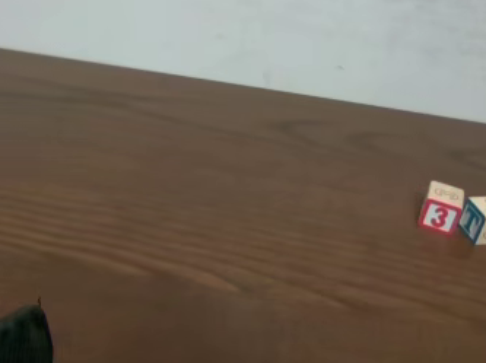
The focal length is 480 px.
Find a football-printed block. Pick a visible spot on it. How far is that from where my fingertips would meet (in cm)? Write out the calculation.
Where the fingertips would meet: pixel (272, 333), depth ≈ 9.5 cm
Football-printed block: pixel (441, 210), depth ≈ 39.0 cm
Ahead = object depth - fingertip depth = 39.0 - 9.5 = 29.5 cm
Right of the fingertips ≈ 13.6 cm
Down from the fingertips ≈ 0.3 cm
Straight-line distance = sqrt(ahead^2 + right^2 + down^2) = sqrt(29.5^2 + 13.6^2 + 0.3^2) = 32.5 cm
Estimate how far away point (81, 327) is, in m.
0.279
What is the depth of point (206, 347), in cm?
27.9
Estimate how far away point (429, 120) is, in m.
0.591
